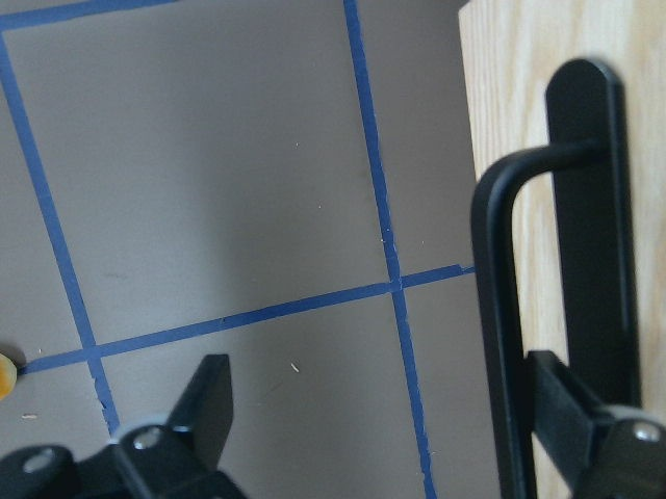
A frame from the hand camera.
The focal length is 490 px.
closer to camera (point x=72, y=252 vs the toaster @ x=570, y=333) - Not visible
proximity winner the handle @ x=490, y=313 vs point x=300, y=460 - The handle @ x=490, y=313
point x=614, y=259 distance from viewpoint - 154mm
